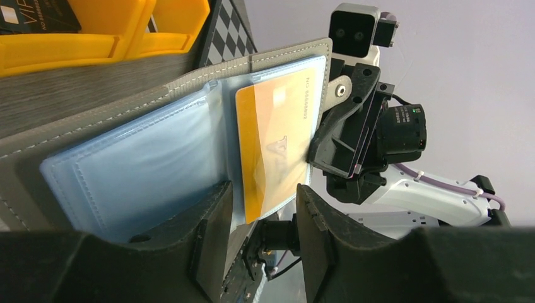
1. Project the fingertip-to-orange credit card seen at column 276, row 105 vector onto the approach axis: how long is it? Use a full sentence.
The fingertips would draw even with the orange credit card seen at column 276, row 105 after a forward move of 19 millimetres.
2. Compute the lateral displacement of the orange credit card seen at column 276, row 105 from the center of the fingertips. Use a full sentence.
With respect to the gripper tips, the lateral displacement of the orange credit card seen at column 276, row 105 is 7 millimetres right.
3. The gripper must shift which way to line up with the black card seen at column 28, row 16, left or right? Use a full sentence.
With the gripper as reference, the black card seen at column 28, row 16 sits to the left.
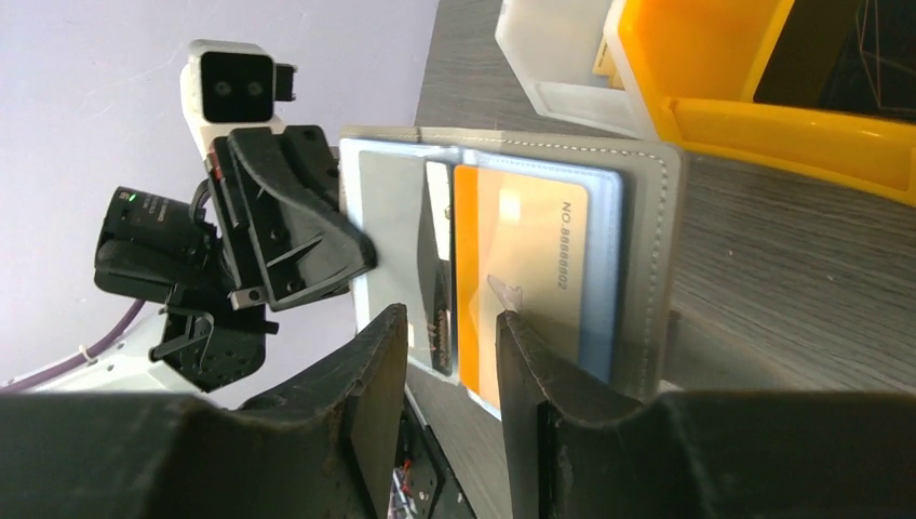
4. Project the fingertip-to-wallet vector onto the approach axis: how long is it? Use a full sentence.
The fingertips would draw even with the wallet after a forward move of 7 millimetres.
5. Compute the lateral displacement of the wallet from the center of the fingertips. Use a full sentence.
With respect to the gripper tips, the lateral displacement of the wallet is 48 millimetres right.
